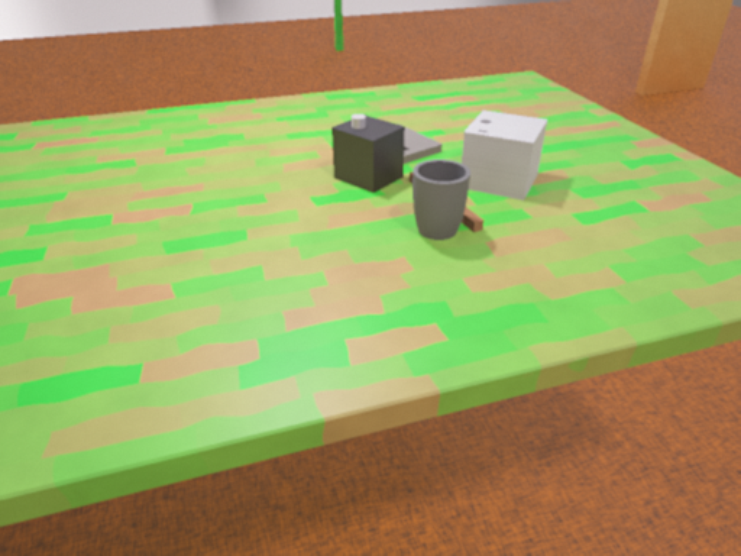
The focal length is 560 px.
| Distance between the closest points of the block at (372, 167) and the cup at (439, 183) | 8.5 cm |
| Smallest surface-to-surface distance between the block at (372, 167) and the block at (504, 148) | 7.6 cm |
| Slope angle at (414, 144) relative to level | 1° |
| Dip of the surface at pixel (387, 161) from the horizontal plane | 90° |
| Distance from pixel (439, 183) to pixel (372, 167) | 14.1 cm |
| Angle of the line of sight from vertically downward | 54° |
